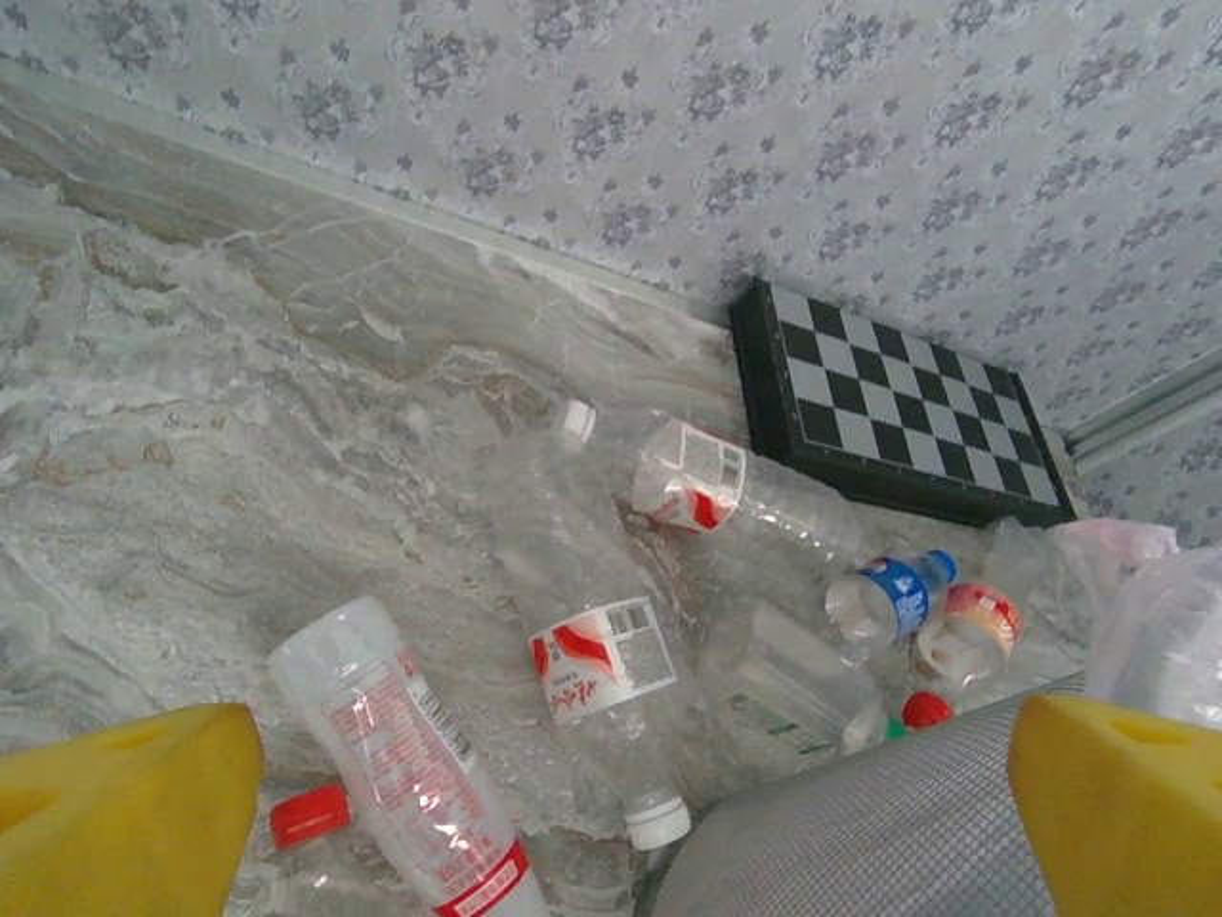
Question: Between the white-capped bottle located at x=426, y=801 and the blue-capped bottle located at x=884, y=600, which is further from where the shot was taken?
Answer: the blue-capped bottle

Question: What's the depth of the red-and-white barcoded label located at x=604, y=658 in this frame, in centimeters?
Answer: 37.9 cm

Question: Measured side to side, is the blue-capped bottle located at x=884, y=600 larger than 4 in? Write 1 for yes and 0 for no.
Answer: 0

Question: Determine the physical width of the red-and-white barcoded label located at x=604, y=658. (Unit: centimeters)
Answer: 4.7 cm

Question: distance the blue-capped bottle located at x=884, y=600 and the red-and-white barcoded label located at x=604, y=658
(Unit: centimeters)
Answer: 22.8 cm

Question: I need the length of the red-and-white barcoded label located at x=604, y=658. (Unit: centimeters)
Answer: 6.8 cm

